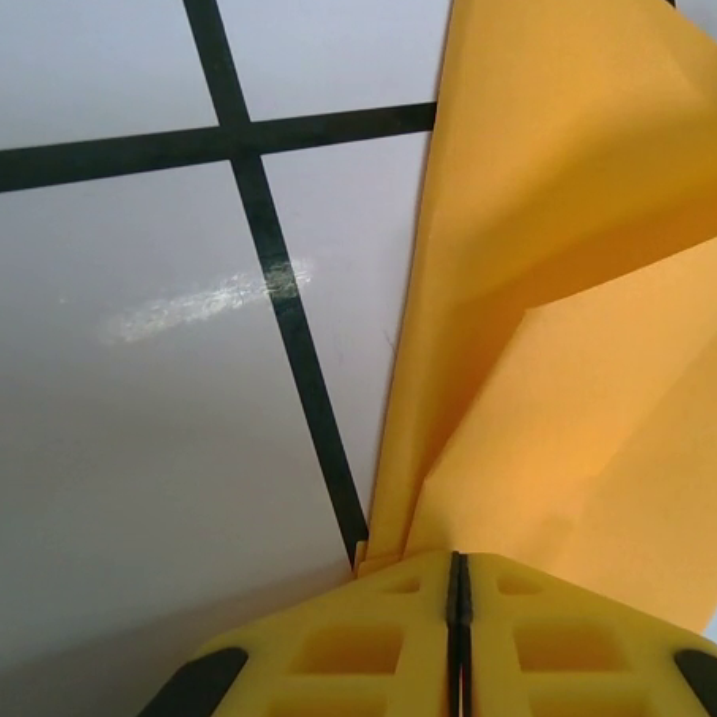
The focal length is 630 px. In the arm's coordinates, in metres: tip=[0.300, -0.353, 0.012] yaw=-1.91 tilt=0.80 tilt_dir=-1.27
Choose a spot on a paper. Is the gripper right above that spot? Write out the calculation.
Paper: at (611, 287)
Where the gripper would land: (441, 573)
Gap right in the picture ≈ 0.022 m
Gap up in the picture ≈ 0.045 m
Picture right, in the arm's axes = (cos(yaw), sin(yaw)) = (cos(-1.91), sin(-1.91)) = (-0.333, -0.943)
Picture up, in the arm's axes = (-sin(yaw), cos(yaw)) = (0.943, -0.333)
Move = gap right * picture right + gap up * picture up = 0.022 * (-0.333, -0.943) + 0.045 * (0.943, -0.333) = (0.035, -0.036) m
Goal = tip + move = (0.300, -0.353) + (0.035, -0.036) = (0.335, -0.389) m
Length of the move = sqrt(0.035^2 + (-0.036)^2) = 0.050 m
Lined up (within 0.02 m)? 0.050 >= 0.02, so no
